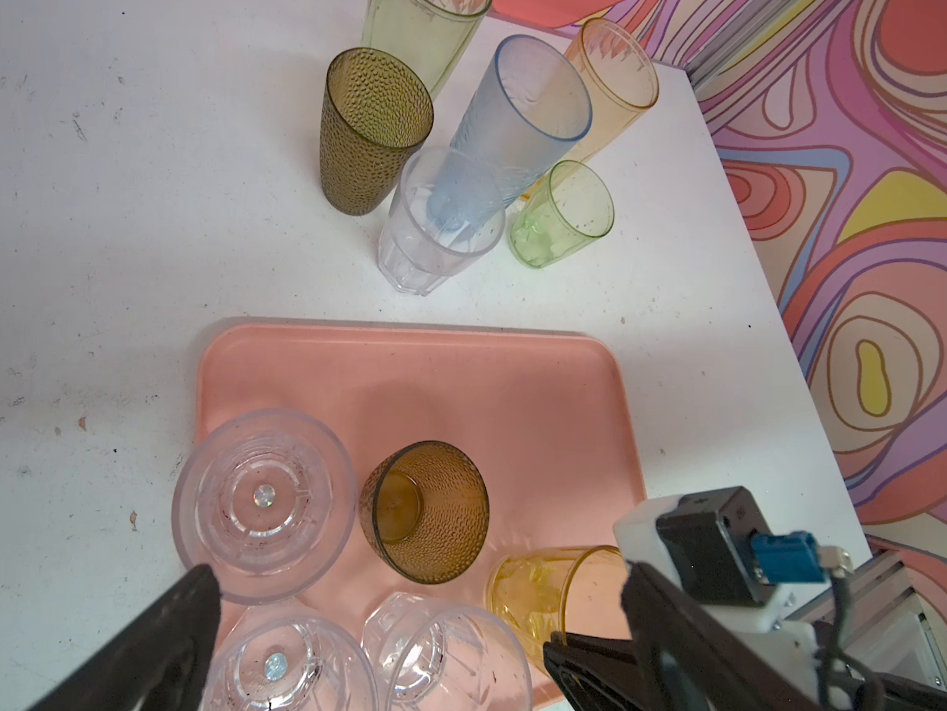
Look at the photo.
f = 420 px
In a coordinate system for this image where y increases upward, would the dimpled olive-brown tumbler at [377, 108] get a higher y value than the amber tumbler at [423, 496]?

yes

Does a band rising from the image's bottom edge touch the amber tumbler at [423, 496] before it touches the dimpled olive-brown tumbler at [377, 108]?

yes

